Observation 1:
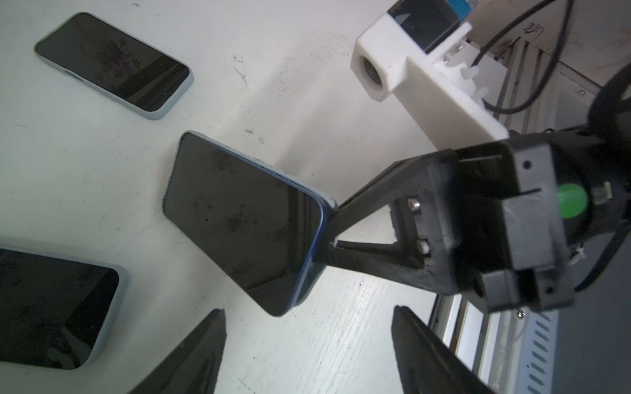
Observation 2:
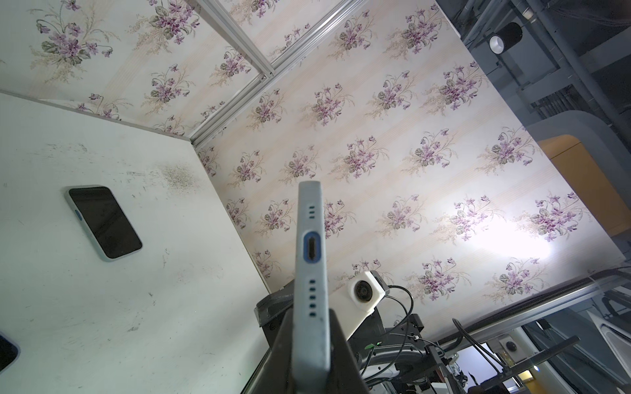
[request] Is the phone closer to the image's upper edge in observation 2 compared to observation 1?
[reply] no
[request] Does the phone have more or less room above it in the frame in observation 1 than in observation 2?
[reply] less
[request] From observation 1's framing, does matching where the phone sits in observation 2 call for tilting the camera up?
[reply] yes
